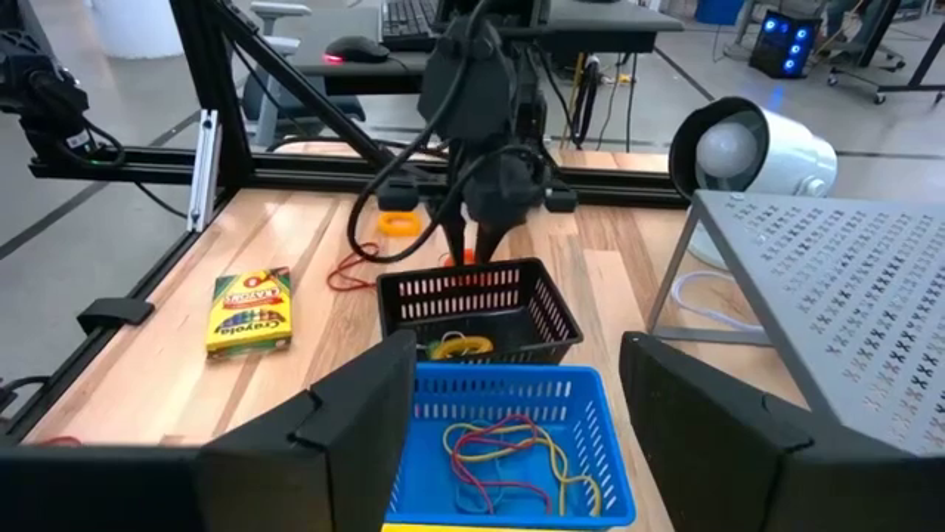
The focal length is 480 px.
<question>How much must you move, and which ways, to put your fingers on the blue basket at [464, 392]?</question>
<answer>0.7 in left, 6.2 in down, 8.0 in forward.</answer>
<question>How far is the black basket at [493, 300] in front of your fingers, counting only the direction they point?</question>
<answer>12.8 in.</answer>
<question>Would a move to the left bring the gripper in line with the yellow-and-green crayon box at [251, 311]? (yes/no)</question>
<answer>Yes.</answer>
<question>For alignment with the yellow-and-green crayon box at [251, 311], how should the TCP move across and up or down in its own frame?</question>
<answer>8.6 in left, 5.5 in down.</answer>
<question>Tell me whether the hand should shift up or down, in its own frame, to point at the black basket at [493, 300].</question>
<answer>Down.</answer>
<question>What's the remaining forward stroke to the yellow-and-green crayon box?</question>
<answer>12.2 in.</answer>
